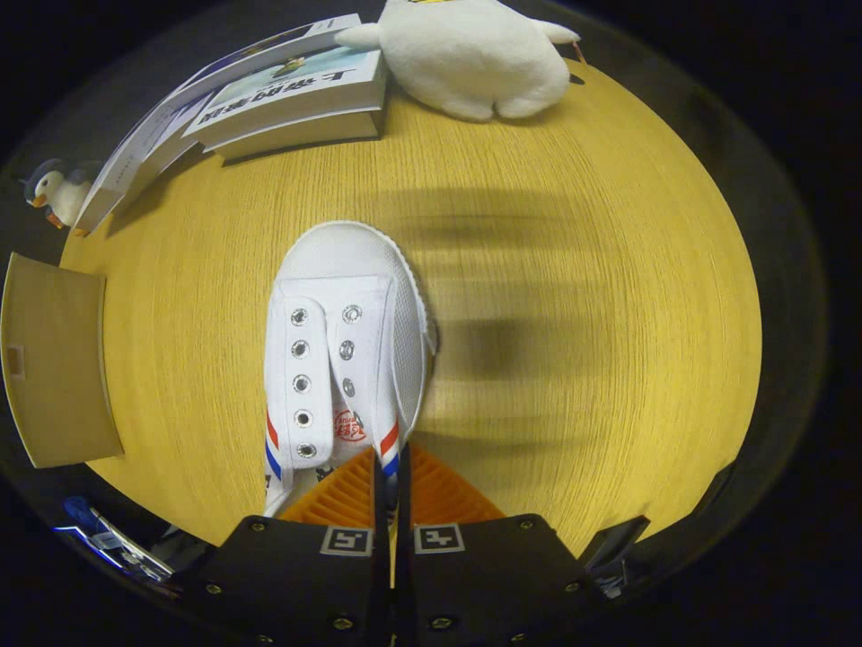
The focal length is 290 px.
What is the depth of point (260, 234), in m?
0.197
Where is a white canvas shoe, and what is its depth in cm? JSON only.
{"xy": [350, 331], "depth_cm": 13.2}
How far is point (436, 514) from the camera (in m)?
0.083
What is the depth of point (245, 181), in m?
0.205
